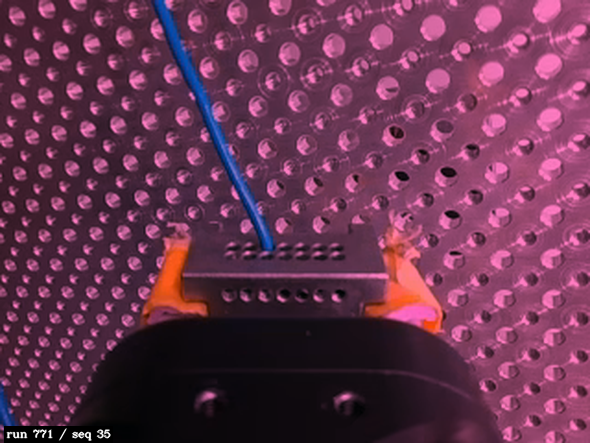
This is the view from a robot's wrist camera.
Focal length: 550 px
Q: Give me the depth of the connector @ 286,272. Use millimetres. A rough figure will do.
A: 115
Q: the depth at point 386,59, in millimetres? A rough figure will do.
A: 225
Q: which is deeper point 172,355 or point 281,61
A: point 281,61
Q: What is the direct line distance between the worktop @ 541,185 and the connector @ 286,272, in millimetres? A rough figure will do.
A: 153
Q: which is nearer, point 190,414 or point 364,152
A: point 190,414
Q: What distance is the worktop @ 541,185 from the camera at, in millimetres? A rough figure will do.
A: 227
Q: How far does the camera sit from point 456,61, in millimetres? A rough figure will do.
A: 216
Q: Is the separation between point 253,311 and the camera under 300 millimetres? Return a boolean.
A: True
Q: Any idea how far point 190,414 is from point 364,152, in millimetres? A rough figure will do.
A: 187
